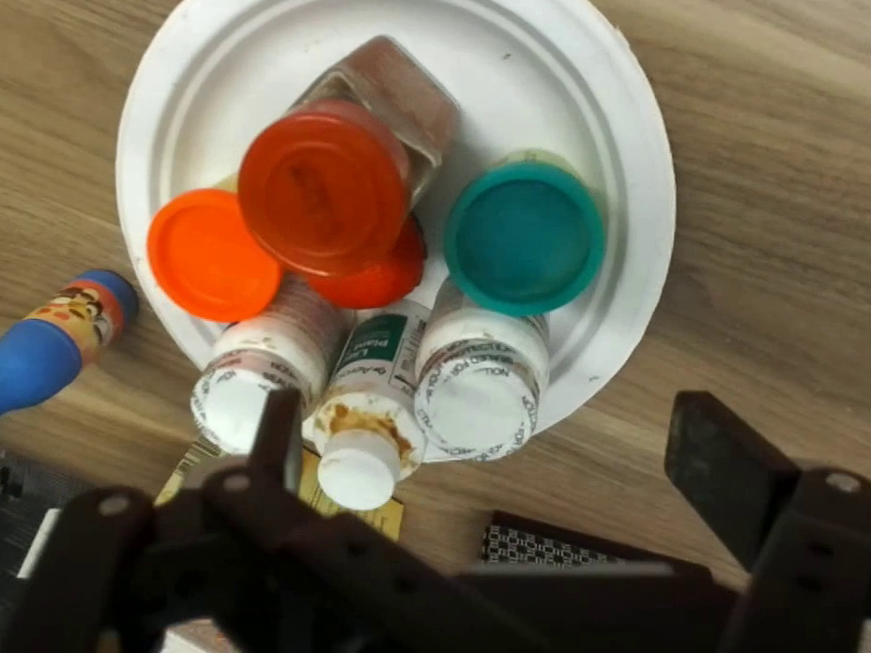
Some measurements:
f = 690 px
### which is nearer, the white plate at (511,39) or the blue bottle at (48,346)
white plate

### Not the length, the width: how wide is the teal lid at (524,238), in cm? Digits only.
4.9

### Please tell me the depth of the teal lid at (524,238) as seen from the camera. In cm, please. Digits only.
22.0

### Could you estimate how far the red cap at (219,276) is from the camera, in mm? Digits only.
253

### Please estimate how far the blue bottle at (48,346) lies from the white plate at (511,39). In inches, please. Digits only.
8.3

